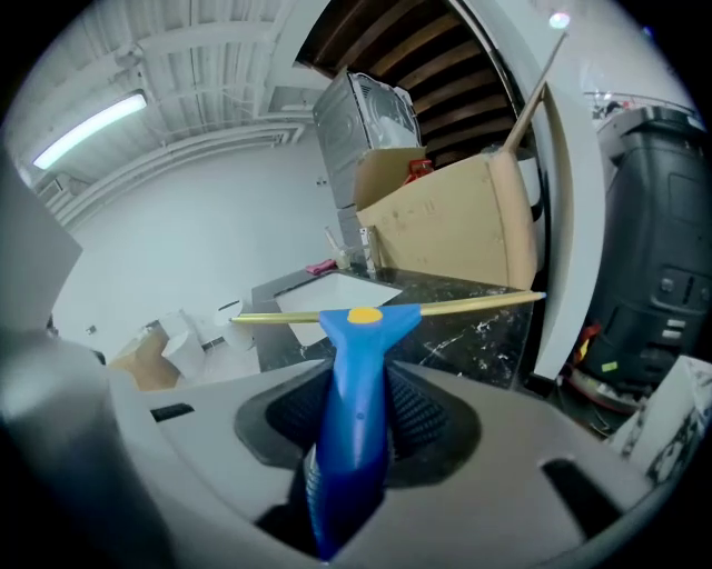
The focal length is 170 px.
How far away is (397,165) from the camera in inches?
24.95

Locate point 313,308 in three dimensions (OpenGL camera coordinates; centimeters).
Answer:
(-11.9, -7.7, -45.9)

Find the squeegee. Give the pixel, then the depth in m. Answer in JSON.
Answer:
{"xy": [354, 368], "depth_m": 0.093}

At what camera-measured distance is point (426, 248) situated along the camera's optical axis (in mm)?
447

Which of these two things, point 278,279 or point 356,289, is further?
point 278,279

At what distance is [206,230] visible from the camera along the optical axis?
1.681 m

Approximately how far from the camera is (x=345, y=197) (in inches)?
41.79

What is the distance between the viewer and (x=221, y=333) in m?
1.596

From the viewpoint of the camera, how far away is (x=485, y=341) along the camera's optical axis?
207 millimetres

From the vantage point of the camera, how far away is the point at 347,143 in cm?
83.3

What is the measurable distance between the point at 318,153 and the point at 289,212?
1.169 m

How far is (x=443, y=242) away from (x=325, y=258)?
8.067 feet

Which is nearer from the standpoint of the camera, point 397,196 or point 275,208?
point 397,196

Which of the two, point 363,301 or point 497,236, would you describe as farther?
point 363,301

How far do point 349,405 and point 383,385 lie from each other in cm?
2.4

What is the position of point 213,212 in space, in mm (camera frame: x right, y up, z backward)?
(-1842, 885, -1690)

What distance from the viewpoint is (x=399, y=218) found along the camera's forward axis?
464 millimetres

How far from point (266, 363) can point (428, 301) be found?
13.92 inches
